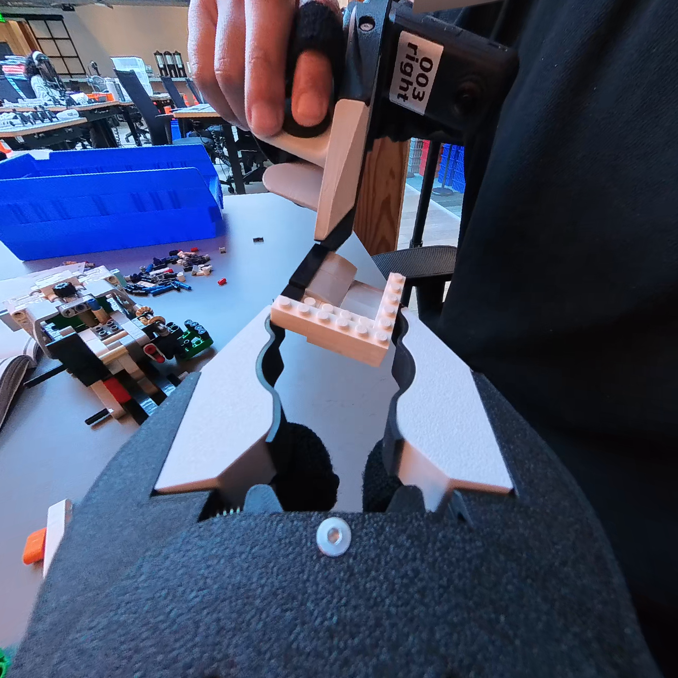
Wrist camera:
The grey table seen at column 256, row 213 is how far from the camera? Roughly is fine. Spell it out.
fifty-five centimetres
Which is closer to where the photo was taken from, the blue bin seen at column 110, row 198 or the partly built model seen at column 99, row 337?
the partly built model
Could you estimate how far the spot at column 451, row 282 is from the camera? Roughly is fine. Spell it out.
thirty centimetres
